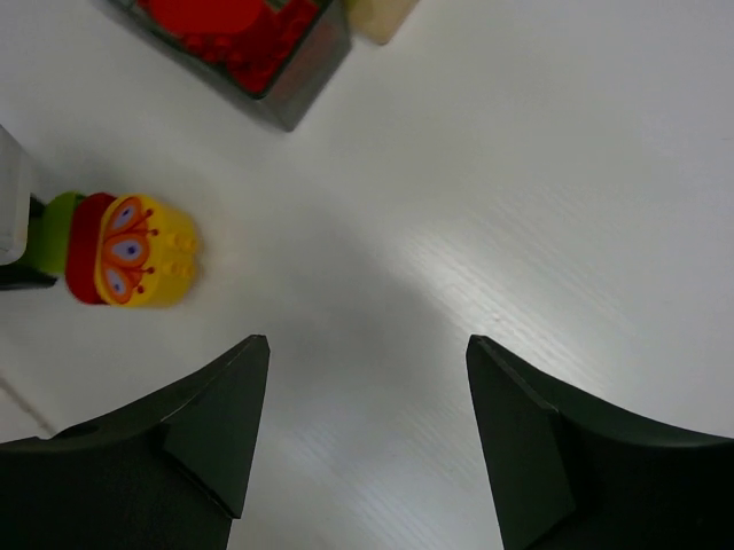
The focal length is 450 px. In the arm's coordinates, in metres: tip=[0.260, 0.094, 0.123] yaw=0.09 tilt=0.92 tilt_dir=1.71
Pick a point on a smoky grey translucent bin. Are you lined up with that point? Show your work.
Smoky grey translucent bin: at (312, 67)
Going straight down, the gripper lands at: (383, 328)
Error right in the picture: about -0.038 m
Error up in the picture: about 0.153 m
Picture right, in the arm's axes = (cos(yaw), sin(yaw)) = (cos(0.09), sin(0.09)) = (0.996, 0.090)
Picture up, in the arm's axes = (-sin(yaw), cos(yaw)) = (-0.090, 0.996)
Move = error right * picture right + error up * picture up = -0.038 * (0.996, 0.090) + 0.153 * (-0.090, 0.996) = (-0.052, 0.149) m
Goal = tip + move = (0.260, 0.094) + (-0.052, 0.149) = (0.208, 0.243) m
Length of the move = sqrt((-0.052)^2 + 0.149^2) = 0.158 m
Lined up (within 0.02 m)? 0.158 >= 0.02, so no
